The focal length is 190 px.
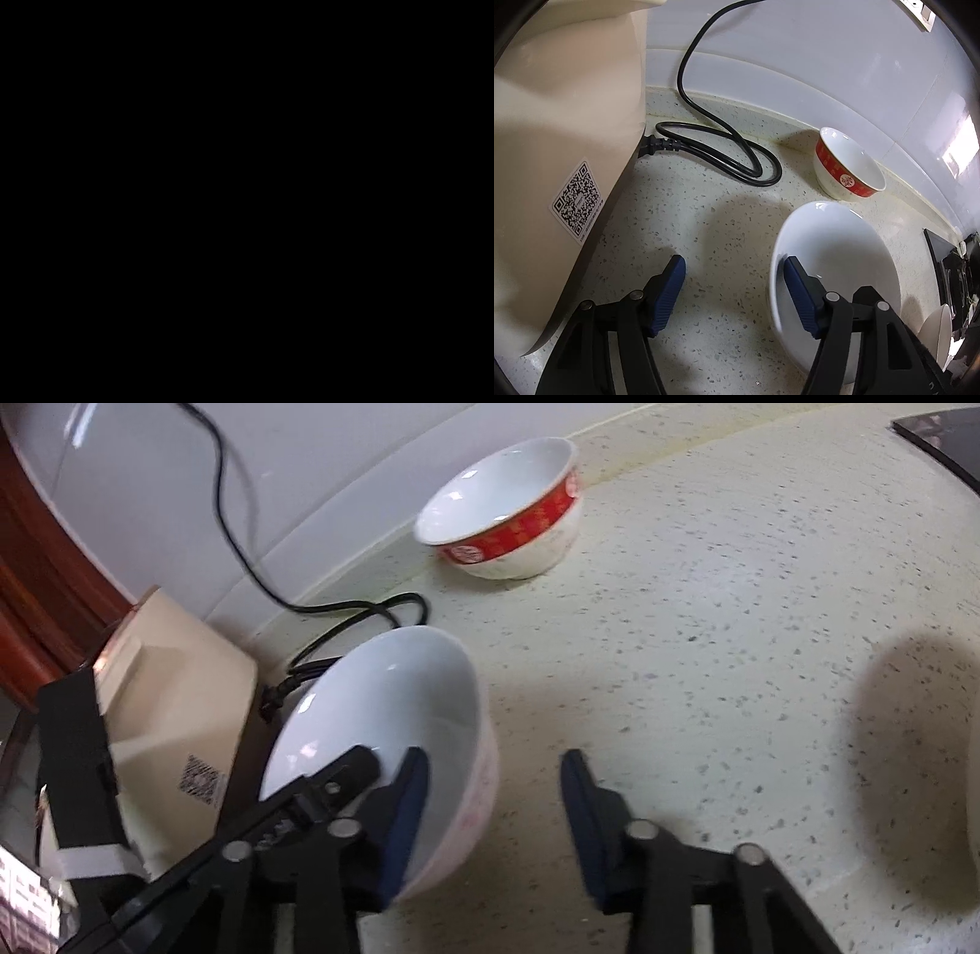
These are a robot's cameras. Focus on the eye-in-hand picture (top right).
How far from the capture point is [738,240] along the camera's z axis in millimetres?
146

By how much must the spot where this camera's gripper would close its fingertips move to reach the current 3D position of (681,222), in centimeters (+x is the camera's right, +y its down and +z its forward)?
(-4.0, -2.5, 1.2)

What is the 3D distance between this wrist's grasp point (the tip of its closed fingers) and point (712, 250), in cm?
1.6

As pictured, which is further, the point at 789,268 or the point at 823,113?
the point at 823,113

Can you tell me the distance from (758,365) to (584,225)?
13.3cm

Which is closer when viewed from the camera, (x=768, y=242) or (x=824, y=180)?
(x=768, y=242)

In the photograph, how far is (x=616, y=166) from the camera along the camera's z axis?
9.1 cm

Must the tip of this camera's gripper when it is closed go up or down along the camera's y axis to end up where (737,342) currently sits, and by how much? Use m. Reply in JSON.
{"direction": "down", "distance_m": 0.053}

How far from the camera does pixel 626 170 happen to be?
0.353 ft

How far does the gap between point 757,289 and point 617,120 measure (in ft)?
0.465

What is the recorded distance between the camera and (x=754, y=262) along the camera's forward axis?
0.456ft

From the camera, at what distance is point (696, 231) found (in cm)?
14.1

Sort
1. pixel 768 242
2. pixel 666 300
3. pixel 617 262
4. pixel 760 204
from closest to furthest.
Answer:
pixel 666 300, pixel 617 262, pixel 768 242, pixel 760 204

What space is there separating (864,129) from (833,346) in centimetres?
29.7

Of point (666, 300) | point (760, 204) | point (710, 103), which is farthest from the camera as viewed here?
point (710, 103)

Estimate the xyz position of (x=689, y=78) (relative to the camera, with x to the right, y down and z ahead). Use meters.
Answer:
(-0.055, -0.165, 0.192)

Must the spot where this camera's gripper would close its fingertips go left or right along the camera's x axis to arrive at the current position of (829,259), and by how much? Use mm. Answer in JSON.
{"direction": "right", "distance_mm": 75}

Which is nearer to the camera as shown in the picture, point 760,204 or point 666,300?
point 666,300

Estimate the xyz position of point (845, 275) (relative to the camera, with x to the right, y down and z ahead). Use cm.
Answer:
(8.9, 5.2, 12.3)

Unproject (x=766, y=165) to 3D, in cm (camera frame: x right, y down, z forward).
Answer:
(3.8, -5.0, 21.0)

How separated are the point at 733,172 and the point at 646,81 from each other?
0.594 feet

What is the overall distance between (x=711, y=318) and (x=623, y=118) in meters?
0.135

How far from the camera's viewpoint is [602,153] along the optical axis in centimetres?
7.3

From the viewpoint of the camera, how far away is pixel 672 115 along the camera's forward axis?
0.720 ft

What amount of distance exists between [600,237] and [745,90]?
225mm

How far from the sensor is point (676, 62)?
0.567 feet

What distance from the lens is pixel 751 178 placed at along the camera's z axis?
179 mm
